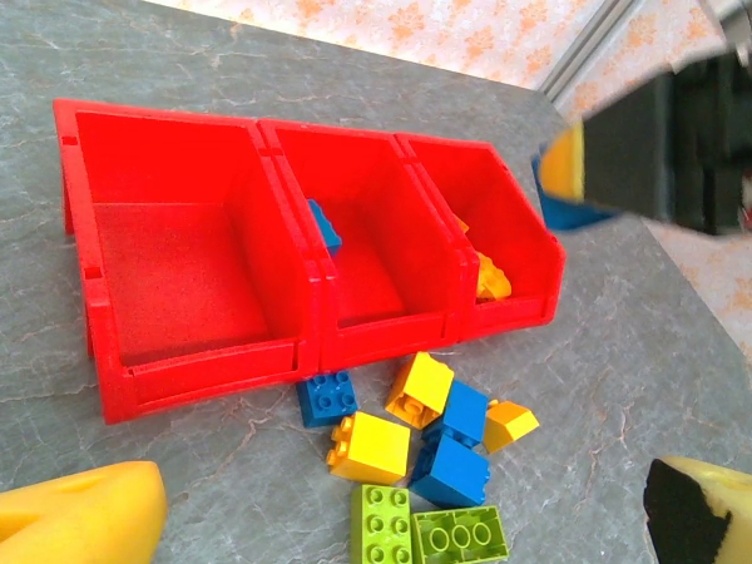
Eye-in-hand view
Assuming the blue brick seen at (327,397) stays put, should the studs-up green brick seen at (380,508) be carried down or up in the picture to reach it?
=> up
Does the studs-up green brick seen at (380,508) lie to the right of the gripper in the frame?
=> nope
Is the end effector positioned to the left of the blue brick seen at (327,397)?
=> nope
